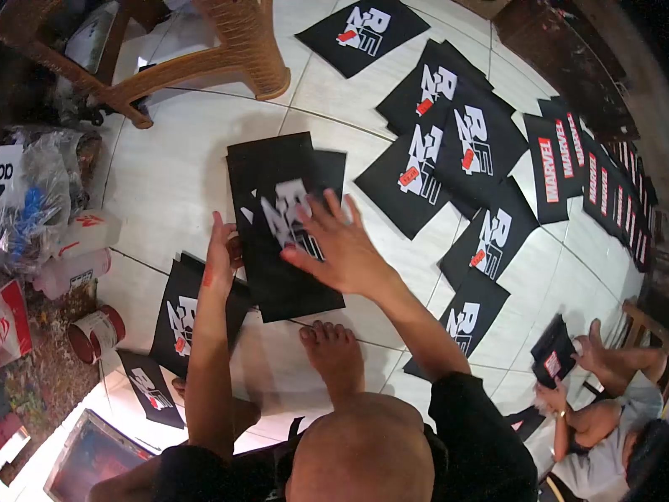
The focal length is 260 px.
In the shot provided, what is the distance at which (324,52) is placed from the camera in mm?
408

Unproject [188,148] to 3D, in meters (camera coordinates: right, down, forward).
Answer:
(-0.288, -0.208, 0.426)

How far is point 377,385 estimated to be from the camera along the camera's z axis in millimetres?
544

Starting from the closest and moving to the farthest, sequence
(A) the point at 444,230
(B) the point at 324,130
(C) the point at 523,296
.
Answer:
1. (B) the point at 324,130
2. (A) the point at 444,230
3. (C) the point at 523,296

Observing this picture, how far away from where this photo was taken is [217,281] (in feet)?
1.166

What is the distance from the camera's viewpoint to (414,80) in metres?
0.430

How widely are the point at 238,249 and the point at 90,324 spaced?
42.2 cm

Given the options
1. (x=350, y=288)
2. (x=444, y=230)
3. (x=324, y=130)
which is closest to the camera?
(x=350, y=288)

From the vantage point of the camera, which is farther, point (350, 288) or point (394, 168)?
point (394, 168)

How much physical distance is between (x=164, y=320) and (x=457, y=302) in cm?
65.3

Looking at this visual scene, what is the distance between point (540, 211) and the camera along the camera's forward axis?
49.6 centimetres

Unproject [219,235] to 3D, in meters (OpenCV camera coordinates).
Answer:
(-0.177, -0.024, 0.370)

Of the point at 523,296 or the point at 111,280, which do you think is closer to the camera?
the point at 111,280

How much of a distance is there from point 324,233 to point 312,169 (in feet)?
0.497

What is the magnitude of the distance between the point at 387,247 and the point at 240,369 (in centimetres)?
40.6

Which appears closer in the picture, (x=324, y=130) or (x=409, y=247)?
(x=324, y=130)

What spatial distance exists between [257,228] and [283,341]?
0.783 feet

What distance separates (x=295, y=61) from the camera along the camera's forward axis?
0.407 metres

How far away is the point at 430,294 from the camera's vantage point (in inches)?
20.32

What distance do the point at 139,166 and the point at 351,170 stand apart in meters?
0.453

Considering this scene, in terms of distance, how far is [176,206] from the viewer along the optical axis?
44.2 centimetres

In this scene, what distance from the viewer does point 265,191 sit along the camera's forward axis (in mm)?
449

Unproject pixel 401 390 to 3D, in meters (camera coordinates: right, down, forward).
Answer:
(0.169, 0.333, 0.542)
